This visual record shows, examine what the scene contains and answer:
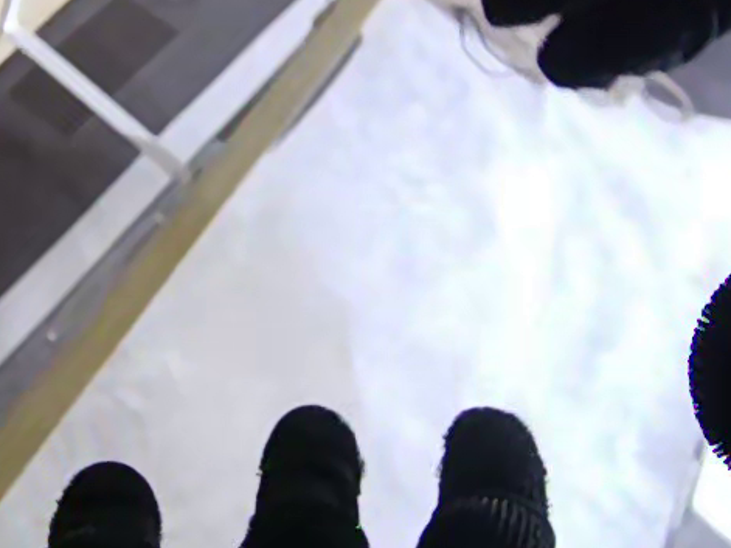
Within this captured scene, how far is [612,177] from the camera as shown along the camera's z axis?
0.709m

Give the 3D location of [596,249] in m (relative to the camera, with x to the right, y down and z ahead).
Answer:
(0.176, -0.021, 0.677)

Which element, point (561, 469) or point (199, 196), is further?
point (561, 469)

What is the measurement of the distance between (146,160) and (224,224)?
0.067 meters

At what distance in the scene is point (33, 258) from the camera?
1.650 ft

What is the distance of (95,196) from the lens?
0.527 meters

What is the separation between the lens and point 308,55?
1.147 ft

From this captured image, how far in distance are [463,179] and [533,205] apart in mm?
60

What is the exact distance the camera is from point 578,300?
65.5cm

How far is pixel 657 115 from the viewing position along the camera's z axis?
2.469ft

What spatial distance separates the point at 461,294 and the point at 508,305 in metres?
0.037

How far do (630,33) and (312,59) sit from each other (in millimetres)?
208

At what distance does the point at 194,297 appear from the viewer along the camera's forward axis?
21.35 inches

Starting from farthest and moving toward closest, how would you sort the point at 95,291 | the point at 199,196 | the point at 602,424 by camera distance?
the point at 602,424, the point at 95,291, the point at 199,196

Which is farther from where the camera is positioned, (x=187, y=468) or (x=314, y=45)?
(x=187, y=468)

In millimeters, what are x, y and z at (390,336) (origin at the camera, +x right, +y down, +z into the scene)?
(15, 41, 586)

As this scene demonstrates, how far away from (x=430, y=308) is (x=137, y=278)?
0.351 m

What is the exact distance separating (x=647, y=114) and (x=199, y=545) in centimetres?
51.4

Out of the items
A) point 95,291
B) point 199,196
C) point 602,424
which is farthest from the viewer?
point 602,424

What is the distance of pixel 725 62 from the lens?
809mm

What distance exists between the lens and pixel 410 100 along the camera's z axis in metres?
0.656

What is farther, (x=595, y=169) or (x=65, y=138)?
(x=595, y=169)

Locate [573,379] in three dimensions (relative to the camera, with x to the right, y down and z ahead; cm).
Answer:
(14.5, 7.3, 63.0)
